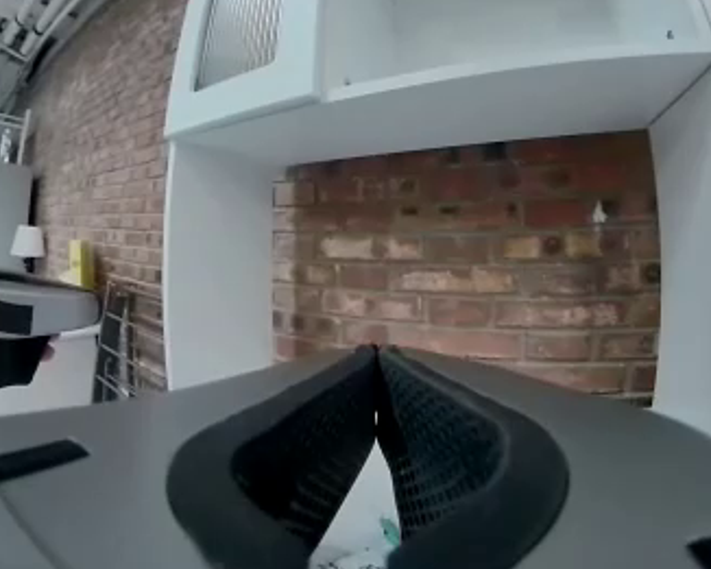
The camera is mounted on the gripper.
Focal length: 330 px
Range to the point at [443, 97] in inches? Leave out the unit.
11.7
Please report the distance between the lens and the point at [328, 347]. Give it in inches. Leave out the unit.
29.0
How far would I have to move to get from the point at [328, 347] to the point at [526, 356] in a straight line in inches? Leave out the unit.
15.8
The point at [472, 369] closer than the point at [526, 356]?
yes
For this image, determine the depth of the point at [142, 144]. Give it in inches. Leave out the unit.
40.3
Please give distance of the point at [142, 144] from the point at [472, 369]. Give it in inches. Leave out the unit.
52.6
How far into the scene is the point at [622, 186], counting from the camera in inches? Leave out the unit.
17.0
What's the camera depth reading for the point at [208, 216] in inches? Leave out the unit.
21.2
